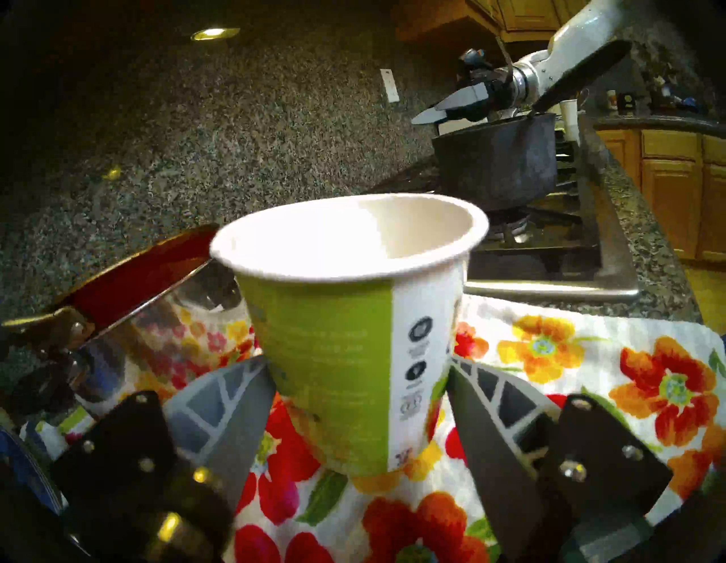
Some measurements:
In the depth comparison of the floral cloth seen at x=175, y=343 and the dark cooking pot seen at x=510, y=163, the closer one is the floral cloth.
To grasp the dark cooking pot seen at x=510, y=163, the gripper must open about 94 mm.
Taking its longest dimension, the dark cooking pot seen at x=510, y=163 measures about 132 mm.
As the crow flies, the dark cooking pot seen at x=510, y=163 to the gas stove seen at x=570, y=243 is 117 mm.
